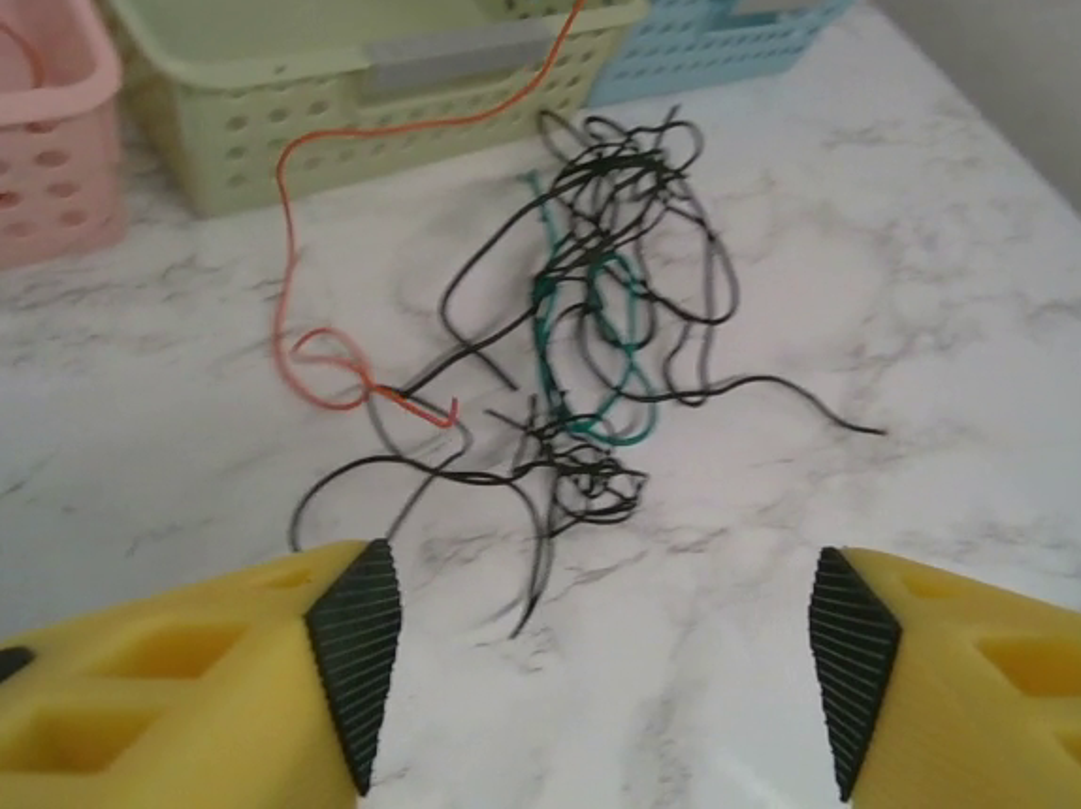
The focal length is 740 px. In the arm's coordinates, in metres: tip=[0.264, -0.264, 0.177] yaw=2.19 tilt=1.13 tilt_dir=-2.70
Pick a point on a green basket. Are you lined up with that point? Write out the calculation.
Green basket: at (226, 142)
Where the gripper would land, going straight down: (410, 731)
Error right in the image ≈ -0.099 m
Error up in the image ≈ 0.173 m
Image right, in the arm's axes = (cos(yaw), sin(yaw)) = (cos(2.19), sin(2.19)) = (-0.580, 0.814)
Image up, in the arm's axes = (-sin(yaw), cos(yaw)) = (-0.814, -0.580)
Move = error right × image right + error up × image up = -0.099 × (-0.580, 0.814) + 0.173 × (-0.814, -0.580) = (-0.083, -0.181) m
Target = tip + move = (0.264, -0.264) + (-0.083, -0.181) = (0.181, -0.445) m
Length of the move = √((-0.083)² + (-0.181)²) = 0.199 m
Lined up (within 0.02 m)? 0.199 ≥ 0.02, so no
